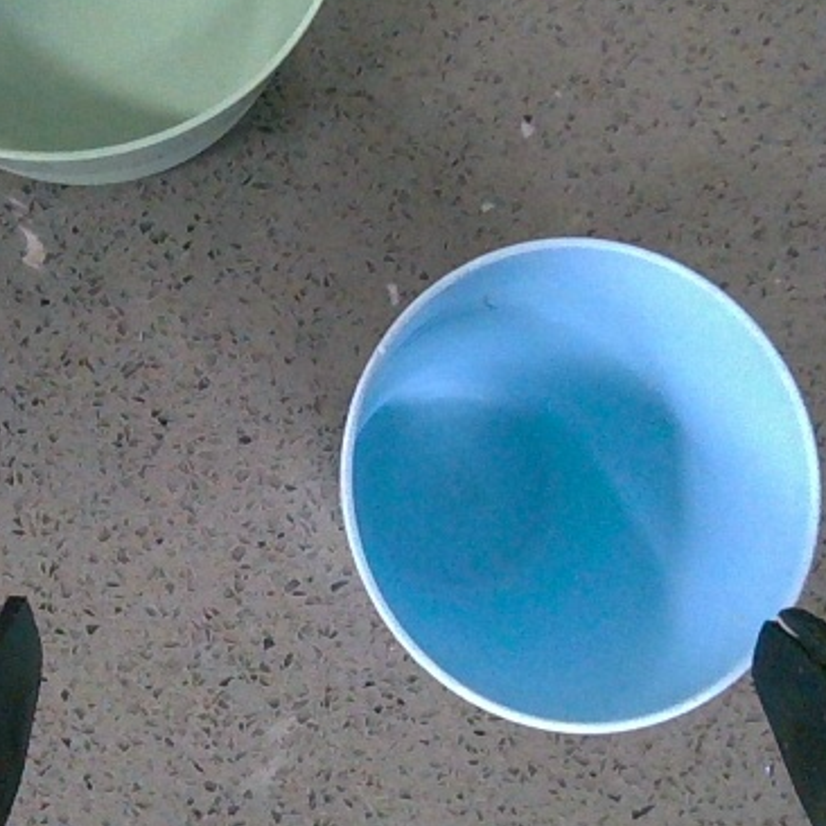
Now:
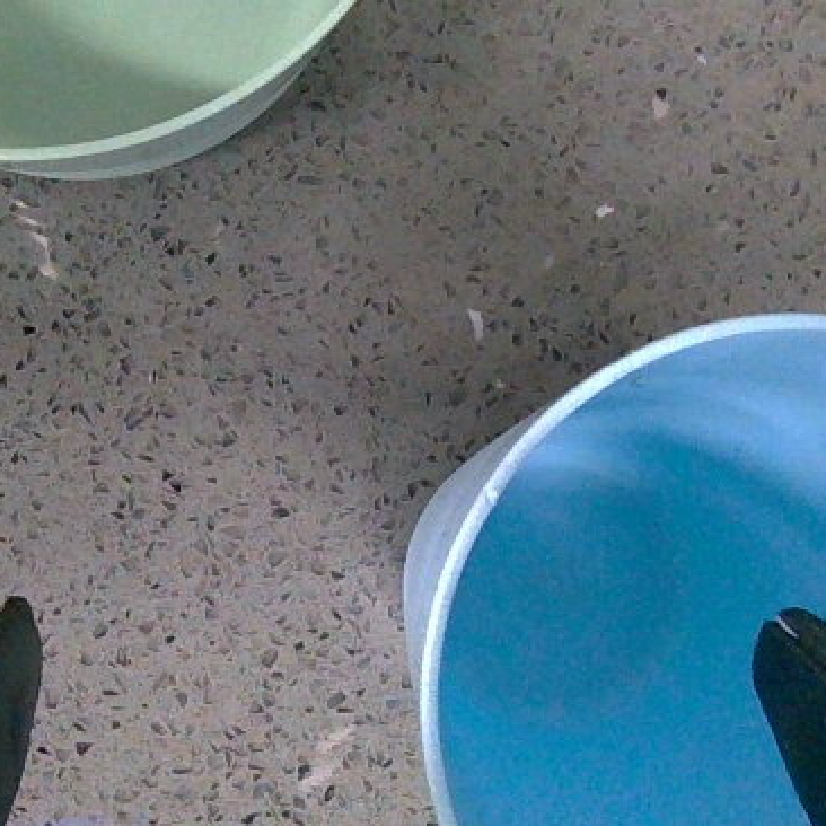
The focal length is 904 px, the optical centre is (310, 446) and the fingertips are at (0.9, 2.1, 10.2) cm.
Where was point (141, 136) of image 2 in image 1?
[138, 145]
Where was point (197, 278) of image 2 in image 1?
[176, 261]
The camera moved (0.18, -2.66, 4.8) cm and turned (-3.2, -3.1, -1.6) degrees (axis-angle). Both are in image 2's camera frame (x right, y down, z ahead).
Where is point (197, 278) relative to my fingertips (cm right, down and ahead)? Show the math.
In image 1: (176, 261)
Lens distortion: small
Without the rotation = (176, 261) rotated by (3.2, 3.1, 1.6) degrees = (230, 206)
Disparity in y = 206 - 278 = -72 px
Pixels from centre = 206 - 446 = -240 px
Depth = (focal length * move down - pixels from centre * move ahead) / disparity = (904 * (-2.66) - (-240) * 4.8) / (-72) = (-2404.64 - (-1152)) / (-72) = -1252.64 / (-72) = 17.4 cm
Right of the camera = (x - centre x) * depth / focal length = (197 - 310) * 17.4 / 904 = -2.2 cm
Down from the camera = (y - centre y) * depth / focal length = (278 - 446) * 17.4 / 904 = -3.2 cm
Offset = (right, down, depth) - fingertips = (-2.2, -3.2, 17.4) - (0.9, 2.1, 10.2) = (-3.1, -5.3, 7.2) cm
Between the fingers? no
